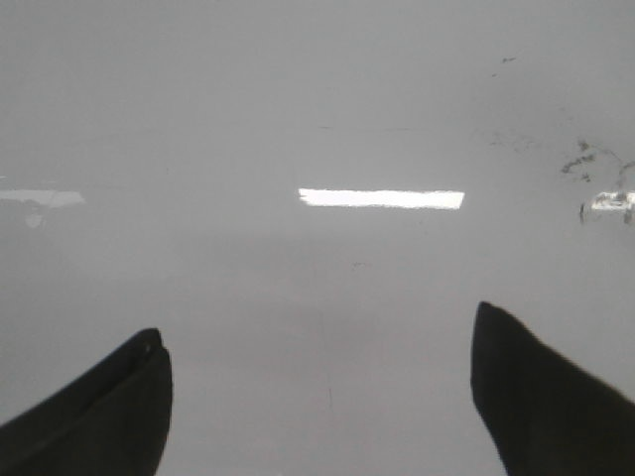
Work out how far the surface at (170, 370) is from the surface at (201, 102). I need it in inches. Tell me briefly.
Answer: The surface at (170, 370) and the surface at (201, 102) are 11.2 in apart.
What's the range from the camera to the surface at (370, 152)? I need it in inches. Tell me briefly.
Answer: The camera sees the surface at (370, 152) at a depth of 14.0 in.
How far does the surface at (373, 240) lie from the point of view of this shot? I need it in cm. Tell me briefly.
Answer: The depth of the surface at (373, 240) is 35.2 cm.
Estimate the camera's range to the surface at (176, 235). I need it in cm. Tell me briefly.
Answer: In camera coordinates, the surface at (176, 235) has a depth of 36.1 cm.
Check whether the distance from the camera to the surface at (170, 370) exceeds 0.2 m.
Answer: No.
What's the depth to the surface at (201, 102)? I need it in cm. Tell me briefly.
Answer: From the viewpoint of this photo, the surface at (201, 102) is 36.6 cm away.
